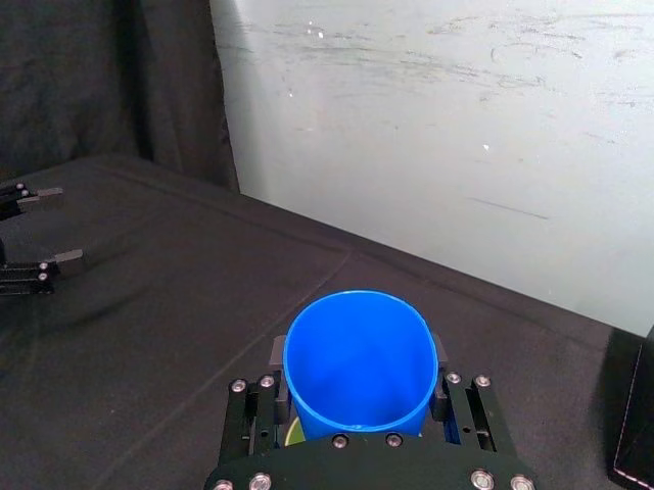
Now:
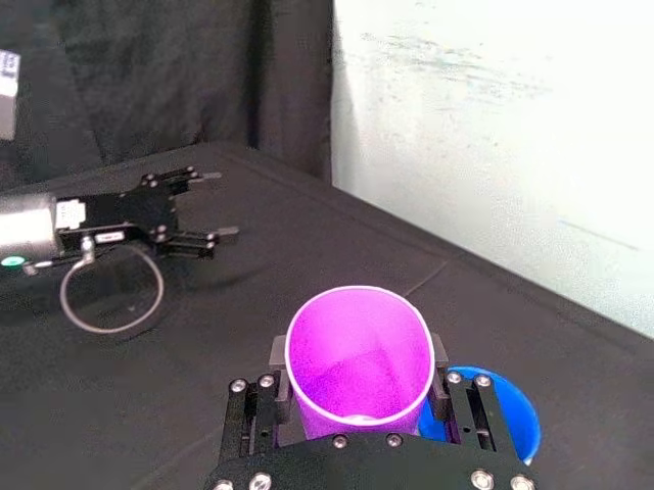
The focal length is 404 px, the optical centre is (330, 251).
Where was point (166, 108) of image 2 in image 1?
[25, 122]
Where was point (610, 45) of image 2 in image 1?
[487, 15]
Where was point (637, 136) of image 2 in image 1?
[525, 104]
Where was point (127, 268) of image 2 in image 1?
out of view
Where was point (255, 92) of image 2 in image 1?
[137, 96]
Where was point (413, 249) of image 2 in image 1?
[313, 247]
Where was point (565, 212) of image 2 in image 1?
[472, 189]
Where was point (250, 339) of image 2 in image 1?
[116, 382]
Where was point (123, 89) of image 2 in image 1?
out of view
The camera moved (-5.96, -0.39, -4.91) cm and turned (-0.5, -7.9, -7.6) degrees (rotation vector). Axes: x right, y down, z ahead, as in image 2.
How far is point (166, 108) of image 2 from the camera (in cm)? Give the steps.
In image 1: (25, 122)
Lens distortion: small
With the camera's turn undone = (25, 122) rotated by (0.5, 7.9, 7.6) degrees = (121, 96)
Shift in x = 121 − 166 = -45 px
Pixels from centre = 121 − 330 = -209 px
Depth = (focal length × move right − pixels from centre × move ahead) / shift = (404 × (-5.96) − (-209) × (-4.91)) / (-45) = (-2407.84 − 1026.19) / (-45) = -3434.03 / (-45) = 76.3 cm
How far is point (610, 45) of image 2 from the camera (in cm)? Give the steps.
In image 1: (487, 15)
Lens distortion: small
With the camera's turn undone = (487, 15) rotated by (0.5, 7.9, 7.6) degrees = (590, 21)
Shift in y = 21 − 45 = -24 px
Pixels from centre = 21 − 251 = -230 px
Depth = (focal length × move down − pixels from centre × move ahead) / shift = (404 × (-0.39) − (-230) × (-4.91)) / (-24) = (-157.56 − 1129.3) / (-24) = -1286.86 / (-24) = 53.6 cm
